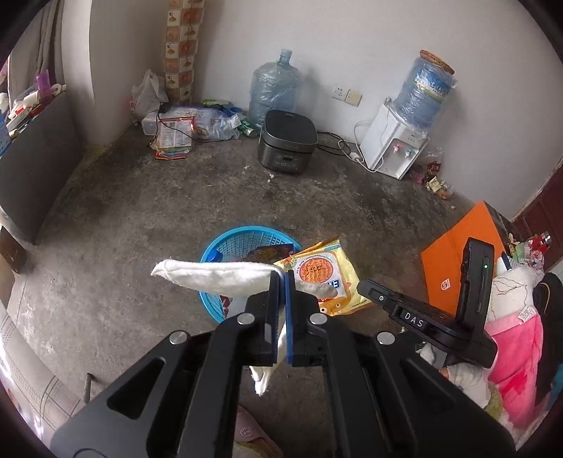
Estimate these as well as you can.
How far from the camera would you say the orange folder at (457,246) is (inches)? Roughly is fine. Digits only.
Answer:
26
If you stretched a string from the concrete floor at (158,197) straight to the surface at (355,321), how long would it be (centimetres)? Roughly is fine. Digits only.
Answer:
85
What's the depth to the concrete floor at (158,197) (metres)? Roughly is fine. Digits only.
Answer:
0.74
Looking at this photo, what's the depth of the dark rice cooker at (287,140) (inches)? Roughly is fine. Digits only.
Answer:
32
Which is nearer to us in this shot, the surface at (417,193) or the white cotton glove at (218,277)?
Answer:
white cotton glove at (218,277)
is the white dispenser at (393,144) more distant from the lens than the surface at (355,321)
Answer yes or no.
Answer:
Yes
